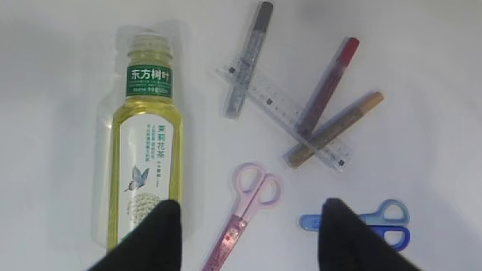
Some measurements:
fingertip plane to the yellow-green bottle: 0.228 m
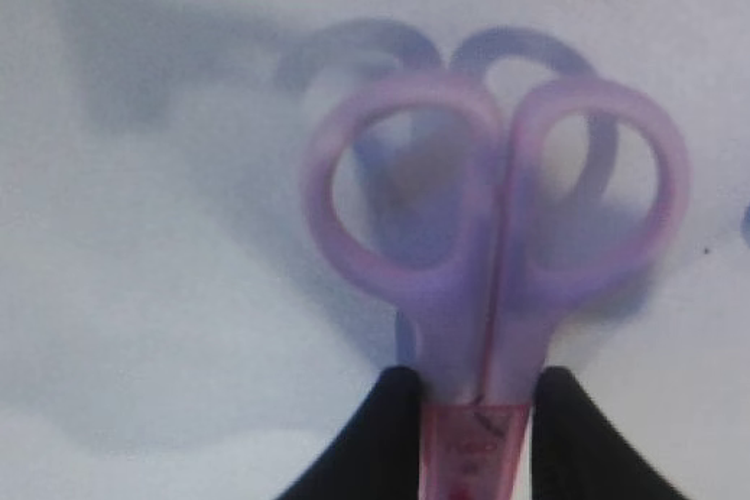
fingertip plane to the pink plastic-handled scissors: 0.010 m
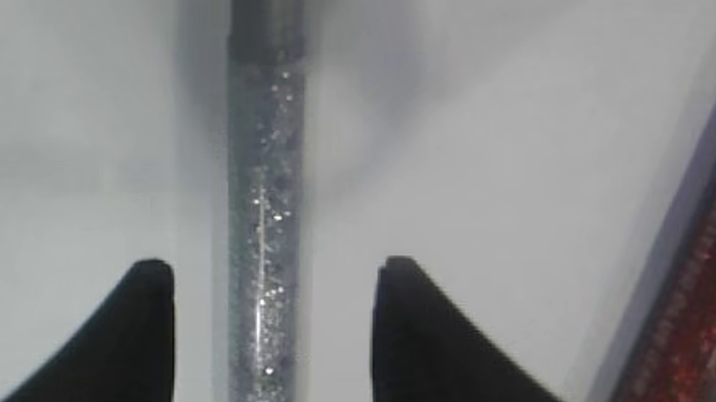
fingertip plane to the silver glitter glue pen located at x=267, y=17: 0.034 m
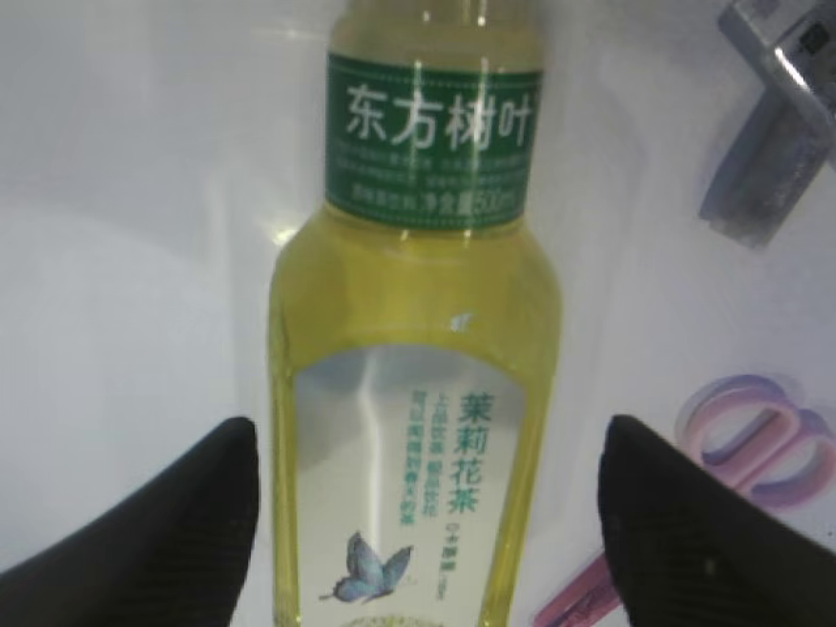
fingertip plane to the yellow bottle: 0.006 m
